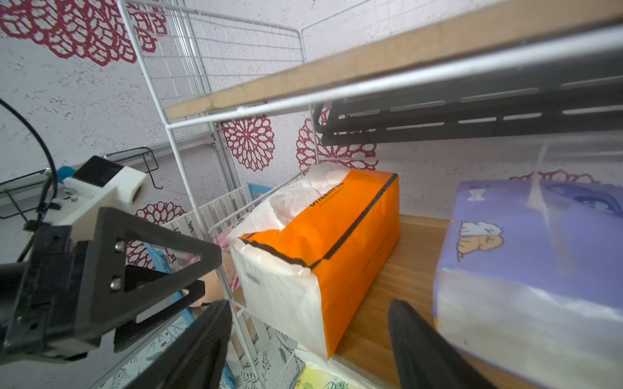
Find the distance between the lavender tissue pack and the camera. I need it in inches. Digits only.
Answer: 4.1
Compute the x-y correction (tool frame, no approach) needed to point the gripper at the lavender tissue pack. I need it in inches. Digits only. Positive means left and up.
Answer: -4.1, 0.3
